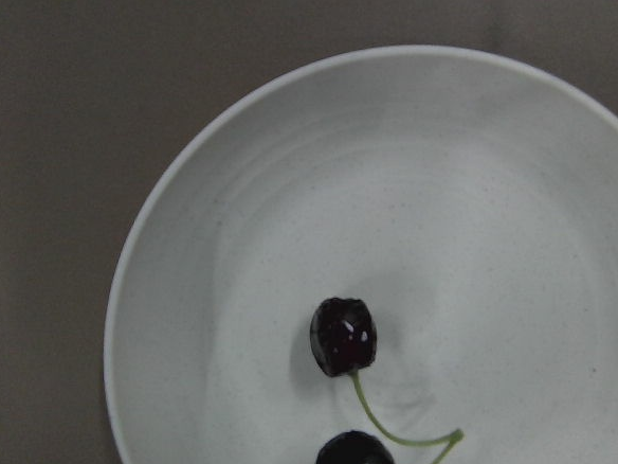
- the red cherry seen at 344,336 camera depth (metres): 0.159
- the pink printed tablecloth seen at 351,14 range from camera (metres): can't see any pink printed tablecloth
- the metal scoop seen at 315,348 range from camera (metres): can't see any metal scoop
- viewer distance to the cream-white plate seen at 187,194 (metres): 0.159
